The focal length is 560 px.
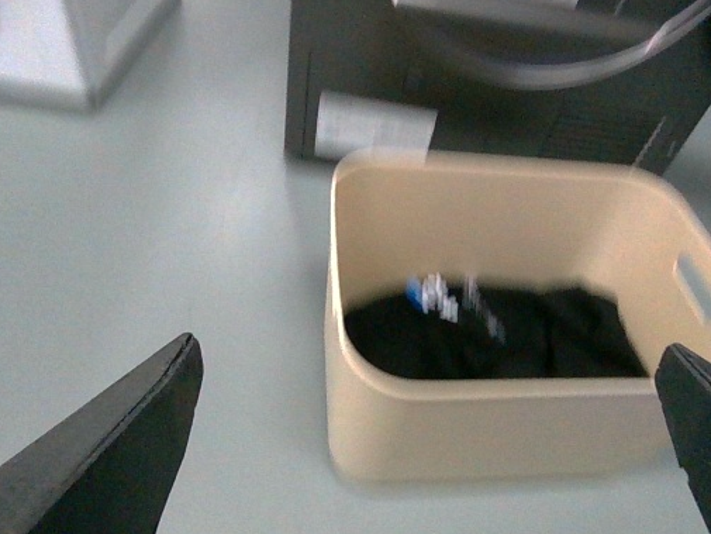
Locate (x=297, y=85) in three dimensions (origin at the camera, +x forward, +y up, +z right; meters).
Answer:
(0.789, 0.256, -0.081)

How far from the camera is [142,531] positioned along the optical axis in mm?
84

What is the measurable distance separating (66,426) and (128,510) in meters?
0.015

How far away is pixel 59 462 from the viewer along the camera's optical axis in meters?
0.069

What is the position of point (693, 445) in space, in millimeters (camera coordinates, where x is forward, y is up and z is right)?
(89, -29, 54)

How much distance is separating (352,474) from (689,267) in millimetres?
426

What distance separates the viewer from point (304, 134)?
84.1cm

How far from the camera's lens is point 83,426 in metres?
0.075

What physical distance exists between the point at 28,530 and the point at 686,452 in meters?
0.094

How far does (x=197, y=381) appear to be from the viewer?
0.102m

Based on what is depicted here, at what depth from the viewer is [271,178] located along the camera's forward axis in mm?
883

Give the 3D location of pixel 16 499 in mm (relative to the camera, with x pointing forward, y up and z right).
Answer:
(64, -26, -38)

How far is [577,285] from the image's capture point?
70.9 cm

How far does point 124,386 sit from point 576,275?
715mm

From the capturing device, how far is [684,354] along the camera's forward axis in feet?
0.309

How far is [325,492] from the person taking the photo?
21.19 inches
